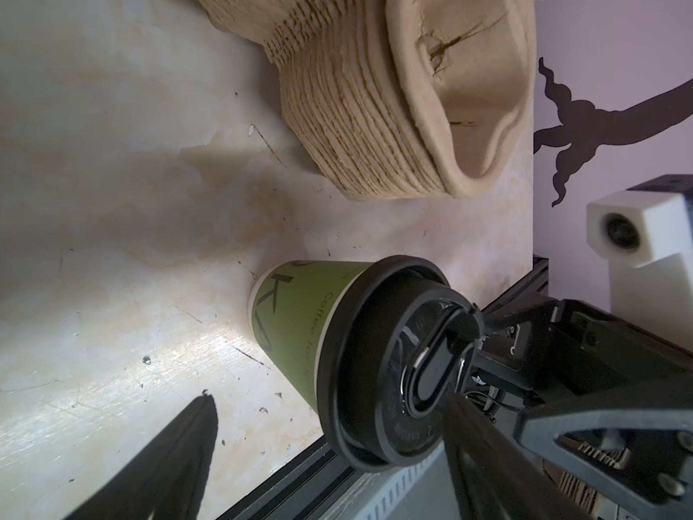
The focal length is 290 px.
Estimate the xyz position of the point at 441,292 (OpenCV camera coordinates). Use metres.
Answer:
(0.038, 0.012, 0.122)

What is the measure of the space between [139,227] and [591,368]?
0.280 m

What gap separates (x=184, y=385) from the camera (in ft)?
0.569

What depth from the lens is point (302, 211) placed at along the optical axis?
21.8 cm

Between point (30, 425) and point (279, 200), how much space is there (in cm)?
16.8

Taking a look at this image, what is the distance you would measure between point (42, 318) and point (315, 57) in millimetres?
170

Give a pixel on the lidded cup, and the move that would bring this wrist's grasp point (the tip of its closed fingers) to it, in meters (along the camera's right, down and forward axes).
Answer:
[312,324], offset (-0.008, -0.022, 0.029)

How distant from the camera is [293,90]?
14.4cm

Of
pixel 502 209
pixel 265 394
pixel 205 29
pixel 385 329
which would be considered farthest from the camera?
pixel 502 209

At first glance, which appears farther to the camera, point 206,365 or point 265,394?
point 265,394

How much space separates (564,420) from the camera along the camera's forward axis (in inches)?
5.49

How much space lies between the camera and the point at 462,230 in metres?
0.385

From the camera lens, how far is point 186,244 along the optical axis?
166 mm

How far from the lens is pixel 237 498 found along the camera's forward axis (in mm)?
206

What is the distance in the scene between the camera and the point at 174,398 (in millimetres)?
170

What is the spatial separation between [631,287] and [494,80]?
0.140m

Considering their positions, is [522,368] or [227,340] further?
[522,368]

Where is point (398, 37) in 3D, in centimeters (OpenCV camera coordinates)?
(1.7, -7.0, 9.7)
